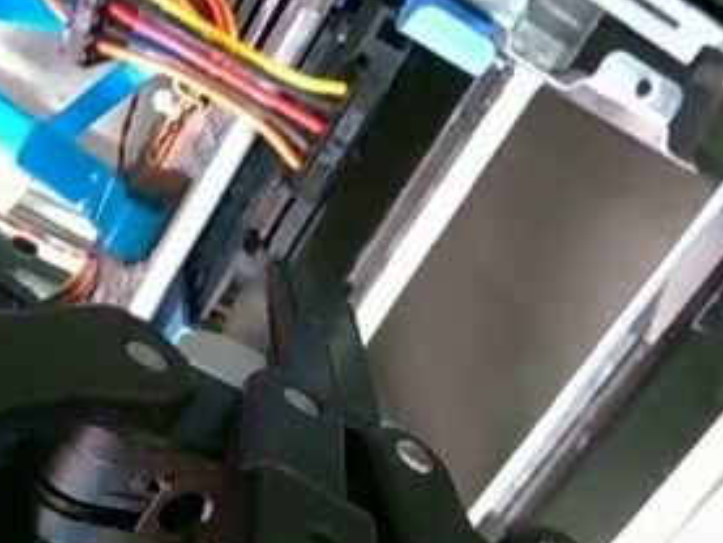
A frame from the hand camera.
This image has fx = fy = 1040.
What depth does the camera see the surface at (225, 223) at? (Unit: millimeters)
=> 200 mm.
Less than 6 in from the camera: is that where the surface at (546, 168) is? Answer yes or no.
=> No.
